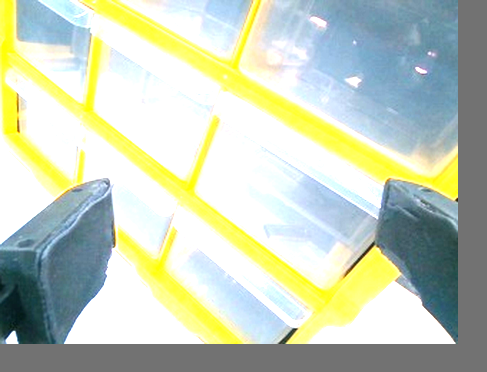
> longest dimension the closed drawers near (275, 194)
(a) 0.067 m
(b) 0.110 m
(b)
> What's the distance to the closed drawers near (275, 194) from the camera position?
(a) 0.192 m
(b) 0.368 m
(a)
